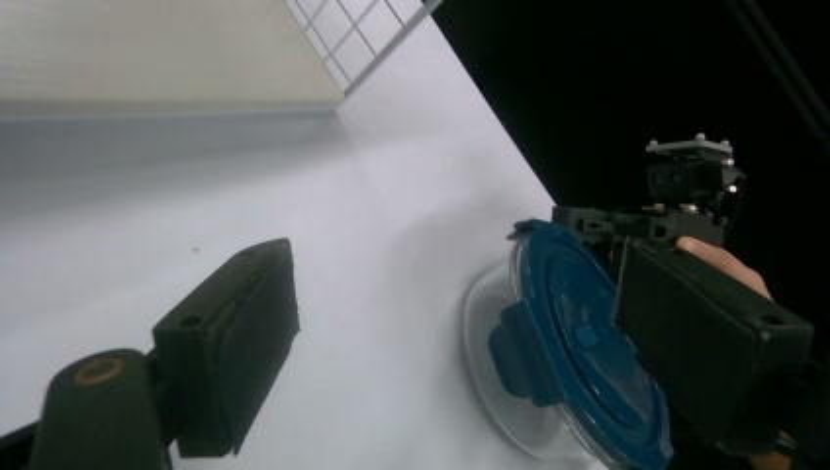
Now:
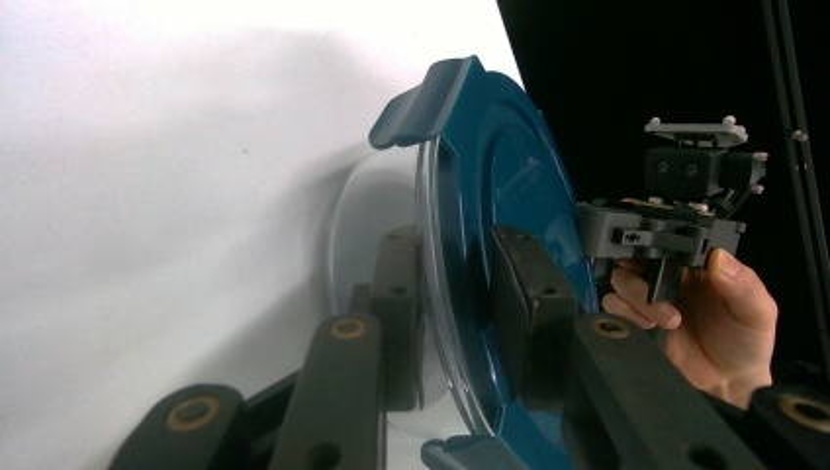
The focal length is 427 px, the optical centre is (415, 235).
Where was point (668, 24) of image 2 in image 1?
[668, 78]
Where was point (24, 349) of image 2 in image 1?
out of view
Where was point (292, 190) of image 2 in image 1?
[377, 346]
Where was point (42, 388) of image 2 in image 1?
out of view
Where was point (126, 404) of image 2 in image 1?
out of view
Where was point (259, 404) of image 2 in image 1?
on the gripper
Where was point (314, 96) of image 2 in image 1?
[378, 272]
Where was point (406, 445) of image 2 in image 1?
out of view
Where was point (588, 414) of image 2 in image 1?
on the gripper
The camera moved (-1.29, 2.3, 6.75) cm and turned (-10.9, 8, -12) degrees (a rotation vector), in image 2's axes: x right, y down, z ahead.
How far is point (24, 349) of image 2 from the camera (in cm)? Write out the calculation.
Same point in image 1: out of view, so can't triangulate
Estimated depth ~ 8.4 cm
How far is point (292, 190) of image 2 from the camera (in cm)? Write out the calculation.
Same point in image 1: (377, 346)
Lens distortion: small
Corrected for the turn = (377, 346) rotated by (10.9, -8, 12) degrees = (304, 248)
Disparity in y = 248 - 190 = 58 px
Pixels from centre = 248 - 235 = 13 px
Depth = (focal length * move down - pixels from centre * move ahead) / disparity = (427 * 2.3 - 13 * 6.75) / 58 = (982.1 - 87.75) / 58 = 894.35 / 58 = 15.4 cm
